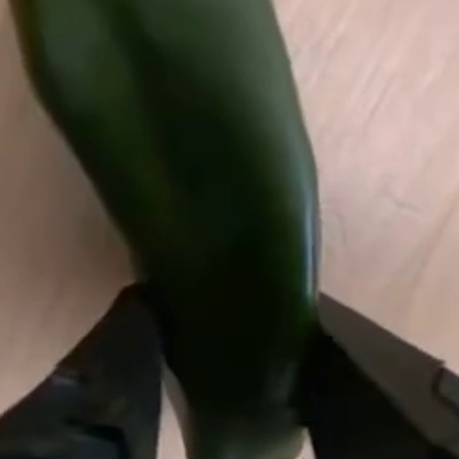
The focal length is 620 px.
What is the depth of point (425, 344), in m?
0.12
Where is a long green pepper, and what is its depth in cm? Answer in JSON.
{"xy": [167, 131], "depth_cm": 8.6}
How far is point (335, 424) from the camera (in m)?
0.08
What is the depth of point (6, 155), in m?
0.12
